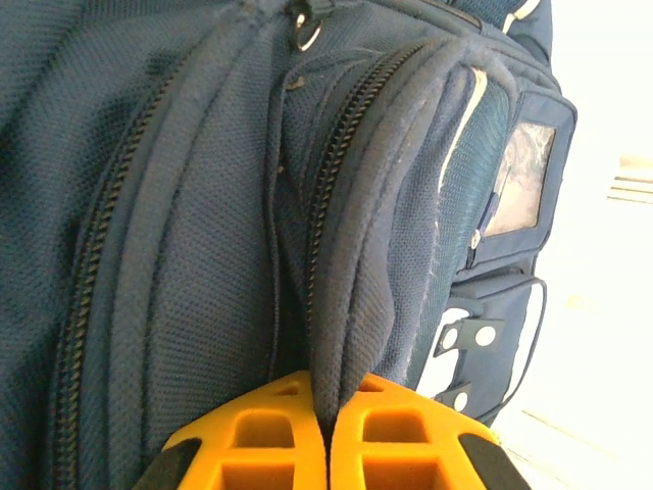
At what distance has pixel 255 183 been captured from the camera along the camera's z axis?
8.0 cm

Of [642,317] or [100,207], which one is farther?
[642,317]

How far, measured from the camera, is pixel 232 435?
0.216 feet

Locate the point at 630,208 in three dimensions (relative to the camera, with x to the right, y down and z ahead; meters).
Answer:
(0.599, -0.071, 0.772)

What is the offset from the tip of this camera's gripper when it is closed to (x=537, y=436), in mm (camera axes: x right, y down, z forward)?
(382, 308, 616)

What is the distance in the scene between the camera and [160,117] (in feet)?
0.23

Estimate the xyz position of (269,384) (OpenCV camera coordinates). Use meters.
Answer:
(-0.011, 0.029, 0.083)

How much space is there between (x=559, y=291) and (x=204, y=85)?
0.73 metres

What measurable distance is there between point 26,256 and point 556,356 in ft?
2.82

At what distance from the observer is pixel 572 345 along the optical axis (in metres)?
0.73

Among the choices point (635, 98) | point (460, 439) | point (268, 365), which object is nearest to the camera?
point (460, 439)

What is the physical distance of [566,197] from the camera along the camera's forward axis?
56.4 cm

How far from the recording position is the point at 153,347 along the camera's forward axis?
0.221 feet

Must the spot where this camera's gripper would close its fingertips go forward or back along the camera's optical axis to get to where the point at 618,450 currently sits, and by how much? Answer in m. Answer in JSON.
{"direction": "forward", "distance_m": 0.546}

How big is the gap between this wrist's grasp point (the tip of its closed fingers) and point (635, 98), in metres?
0.79

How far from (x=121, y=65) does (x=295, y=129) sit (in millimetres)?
33

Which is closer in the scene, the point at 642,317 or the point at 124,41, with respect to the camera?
the point at 124,41

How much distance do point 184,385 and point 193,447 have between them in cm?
1.3

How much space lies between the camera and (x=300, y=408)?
0.07 metres

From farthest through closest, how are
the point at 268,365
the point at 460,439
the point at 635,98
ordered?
the point at 635,98 > the point at 268,365 > the point at 460,439

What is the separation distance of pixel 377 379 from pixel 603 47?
25.87 inches

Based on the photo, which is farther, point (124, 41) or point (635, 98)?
point (635, 98)

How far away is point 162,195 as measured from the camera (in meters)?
0.07

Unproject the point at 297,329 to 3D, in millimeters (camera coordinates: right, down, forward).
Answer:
(-6, 18, 86)

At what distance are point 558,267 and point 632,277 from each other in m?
0.23

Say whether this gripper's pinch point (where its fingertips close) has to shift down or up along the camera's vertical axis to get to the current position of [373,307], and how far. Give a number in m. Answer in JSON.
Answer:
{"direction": "up", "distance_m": 0.023}

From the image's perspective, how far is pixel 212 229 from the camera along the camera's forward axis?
0.07 meters
